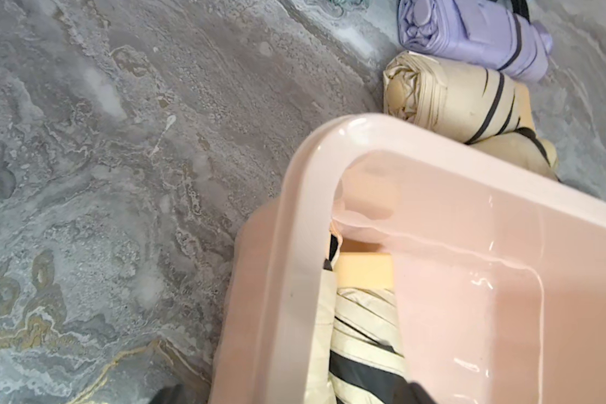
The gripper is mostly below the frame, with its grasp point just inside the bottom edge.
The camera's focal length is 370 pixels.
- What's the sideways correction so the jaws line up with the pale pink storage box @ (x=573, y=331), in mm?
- 203 millimetres to the right.
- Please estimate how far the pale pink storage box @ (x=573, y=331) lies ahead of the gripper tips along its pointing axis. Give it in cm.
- Approx. 12.8 centimetres.
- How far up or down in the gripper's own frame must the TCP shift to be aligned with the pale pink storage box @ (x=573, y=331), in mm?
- 114 millimetres down.
